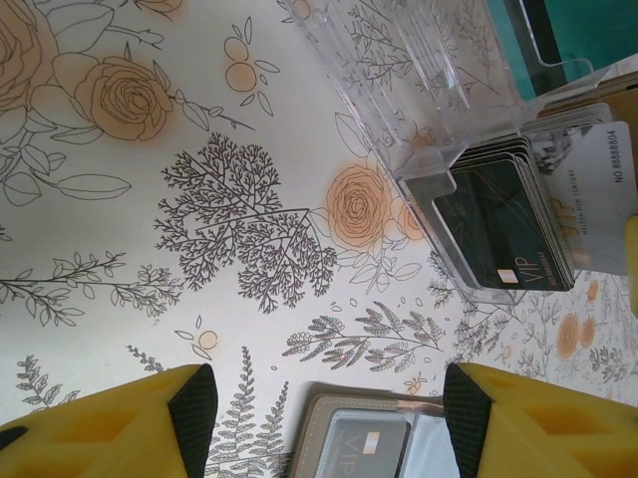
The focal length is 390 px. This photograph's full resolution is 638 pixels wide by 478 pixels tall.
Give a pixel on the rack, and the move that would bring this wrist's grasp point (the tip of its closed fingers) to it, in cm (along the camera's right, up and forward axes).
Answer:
(438,90), offset (6.2, 11.7, 11.9)

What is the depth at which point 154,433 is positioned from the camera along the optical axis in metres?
0.063

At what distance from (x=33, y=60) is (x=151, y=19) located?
3.8 centimetres

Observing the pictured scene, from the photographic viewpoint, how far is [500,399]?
0.069m

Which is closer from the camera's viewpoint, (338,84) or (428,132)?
(338,84)

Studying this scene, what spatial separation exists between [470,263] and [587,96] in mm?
96

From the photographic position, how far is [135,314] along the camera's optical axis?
5.28 inches

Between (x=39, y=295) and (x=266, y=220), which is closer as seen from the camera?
(x=39, y=295)

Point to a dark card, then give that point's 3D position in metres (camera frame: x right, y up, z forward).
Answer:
(370, 445), at (0.024, -0.104, 0.194)

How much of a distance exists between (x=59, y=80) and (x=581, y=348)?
0.420m

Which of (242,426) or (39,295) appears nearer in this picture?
(39,295)

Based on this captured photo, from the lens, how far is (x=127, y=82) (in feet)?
0.417

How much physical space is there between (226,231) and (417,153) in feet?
0.370

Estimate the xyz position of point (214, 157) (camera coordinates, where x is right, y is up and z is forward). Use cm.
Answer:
(-4.0, 3.1, 14.6)

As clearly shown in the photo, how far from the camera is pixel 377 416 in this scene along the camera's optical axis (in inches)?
7.76

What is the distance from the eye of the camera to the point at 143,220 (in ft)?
0.438

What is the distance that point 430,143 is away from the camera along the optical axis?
0.212 m

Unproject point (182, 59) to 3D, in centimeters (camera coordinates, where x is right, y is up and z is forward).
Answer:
(-4.9, 6.4, 13.7)

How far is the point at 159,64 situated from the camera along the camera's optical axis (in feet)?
0.434
